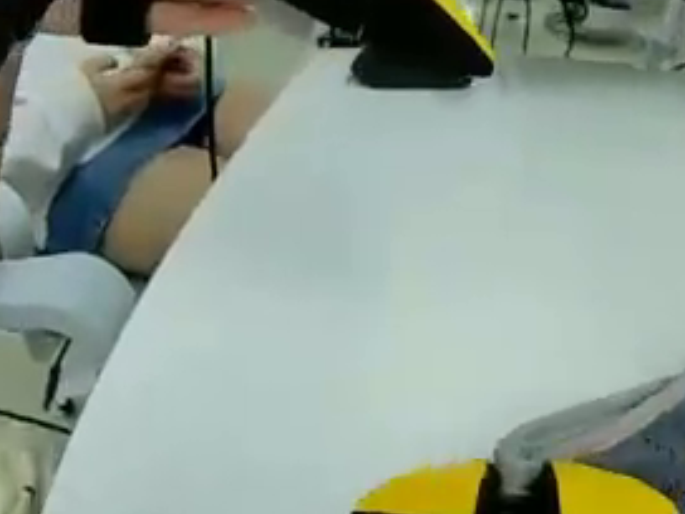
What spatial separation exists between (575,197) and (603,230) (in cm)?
3.0

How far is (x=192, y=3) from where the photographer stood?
0.20 m

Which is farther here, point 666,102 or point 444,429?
point 666,102

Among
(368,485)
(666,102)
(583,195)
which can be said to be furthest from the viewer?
(666,102)

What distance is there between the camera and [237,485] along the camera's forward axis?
137 millimetres

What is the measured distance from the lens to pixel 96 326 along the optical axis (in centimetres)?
32.7

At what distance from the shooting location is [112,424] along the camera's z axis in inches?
6.10

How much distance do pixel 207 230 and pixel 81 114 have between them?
0.43 meters

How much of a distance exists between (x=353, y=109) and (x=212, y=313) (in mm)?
209

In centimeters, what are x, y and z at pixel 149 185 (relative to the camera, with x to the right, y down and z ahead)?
(-23.3, -7.8, 60.1)

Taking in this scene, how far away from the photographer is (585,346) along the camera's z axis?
6.54 inches

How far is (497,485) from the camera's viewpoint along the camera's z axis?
10.5 centimetres

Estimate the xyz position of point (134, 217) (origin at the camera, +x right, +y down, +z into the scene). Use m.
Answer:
(-0.247, -0.040, 0.591)

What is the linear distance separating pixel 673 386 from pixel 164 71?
2.190 ft

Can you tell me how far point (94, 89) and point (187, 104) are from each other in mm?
161

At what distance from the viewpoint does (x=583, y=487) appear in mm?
86

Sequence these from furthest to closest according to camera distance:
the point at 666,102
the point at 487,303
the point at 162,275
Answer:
the point at 666,102 → the point at 162,275 → the point at 487,303

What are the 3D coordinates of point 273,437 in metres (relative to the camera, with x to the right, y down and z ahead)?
(-0.022, 0.052, 0.150)

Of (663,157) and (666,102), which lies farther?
(666,102)

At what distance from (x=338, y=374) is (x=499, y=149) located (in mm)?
186

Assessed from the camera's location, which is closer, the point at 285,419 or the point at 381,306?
the point at 285,419

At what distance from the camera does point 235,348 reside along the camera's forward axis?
181 millimetres

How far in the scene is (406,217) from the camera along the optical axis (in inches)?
9.46
